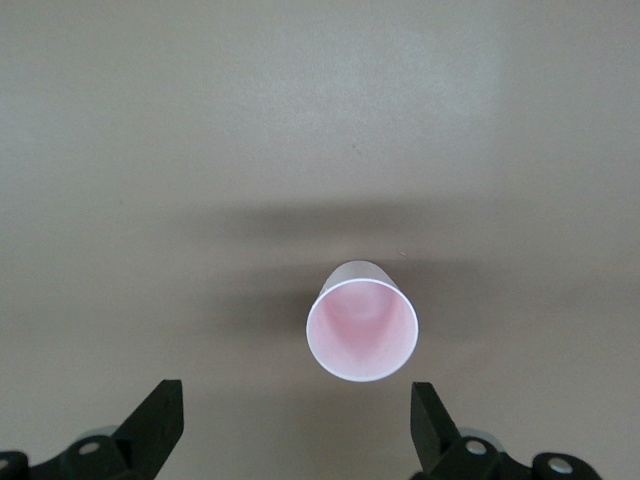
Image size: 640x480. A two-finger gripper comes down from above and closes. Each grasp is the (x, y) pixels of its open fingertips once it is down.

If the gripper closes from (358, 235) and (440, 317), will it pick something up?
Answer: No

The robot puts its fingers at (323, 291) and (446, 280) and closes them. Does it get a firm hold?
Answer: No

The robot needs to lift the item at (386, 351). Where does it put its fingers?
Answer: [[306, 297], [409, 285]]

